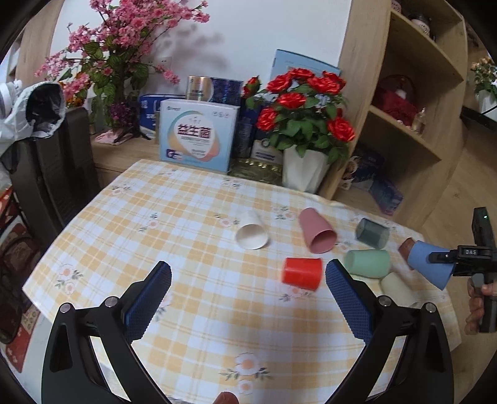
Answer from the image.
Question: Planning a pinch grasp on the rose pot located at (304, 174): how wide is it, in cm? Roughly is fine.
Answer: 14 cm.

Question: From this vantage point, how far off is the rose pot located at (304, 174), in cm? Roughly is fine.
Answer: 57 cm.

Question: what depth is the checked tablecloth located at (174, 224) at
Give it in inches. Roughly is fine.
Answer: 16 in.

